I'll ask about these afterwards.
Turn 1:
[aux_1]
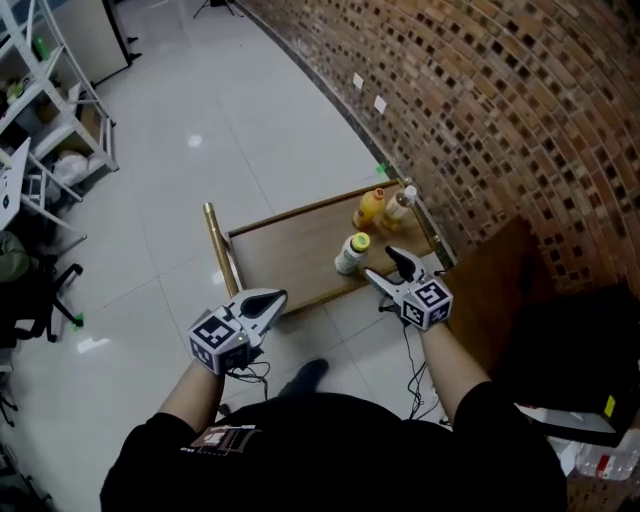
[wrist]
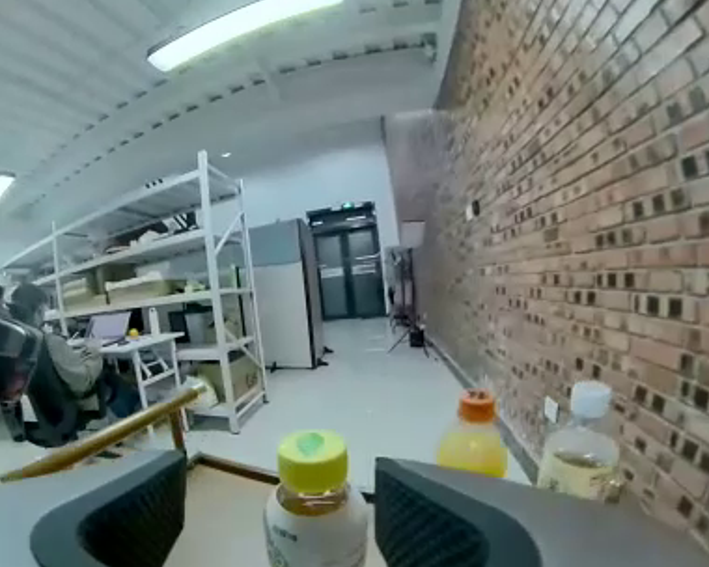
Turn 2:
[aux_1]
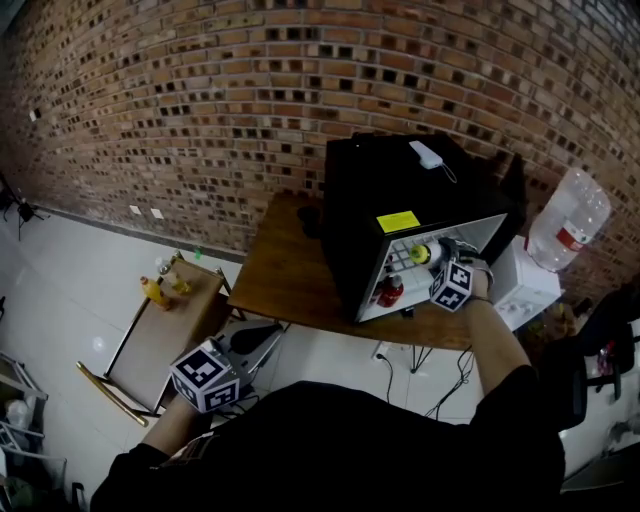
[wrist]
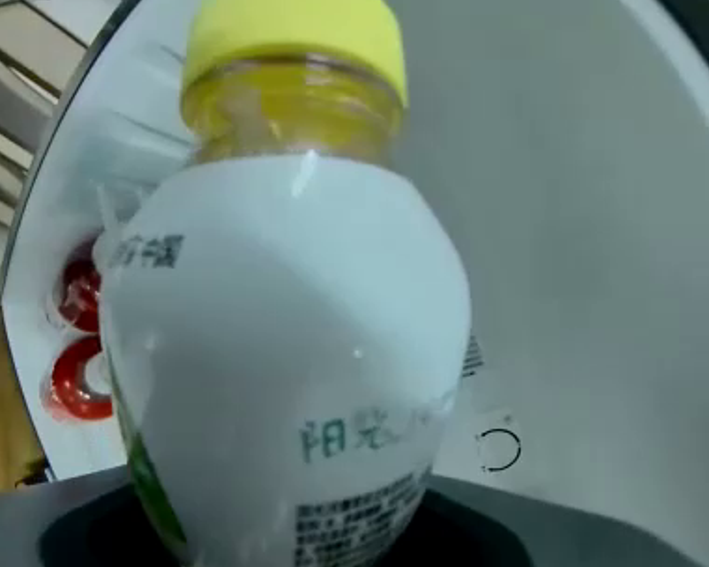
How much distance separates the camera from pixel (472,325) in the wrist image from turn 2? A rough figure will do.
0.2 m

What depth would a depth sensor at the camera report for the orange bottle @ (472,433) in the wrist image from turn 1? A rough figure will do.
0.2 m

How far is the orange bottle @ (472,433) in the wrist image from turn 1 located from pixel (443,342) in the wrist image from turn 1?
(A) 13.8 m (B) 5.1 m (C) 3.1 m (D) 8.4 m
C

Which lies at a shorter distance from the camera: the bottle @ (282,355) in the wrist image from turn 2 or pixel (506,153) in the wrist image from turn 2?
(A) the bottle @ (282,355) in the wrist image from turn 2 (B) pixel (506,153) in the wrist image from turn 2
A

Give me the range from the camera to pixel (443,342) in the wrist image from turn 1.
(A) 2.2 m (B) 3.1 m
B

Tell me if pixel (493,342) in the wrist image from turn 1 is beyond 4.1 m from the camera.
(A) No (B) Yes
A

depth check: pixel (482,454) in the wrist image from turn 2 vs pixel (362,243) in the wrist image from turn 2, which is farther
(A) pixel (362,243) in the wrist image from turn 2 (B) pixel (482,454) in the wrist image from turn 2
B

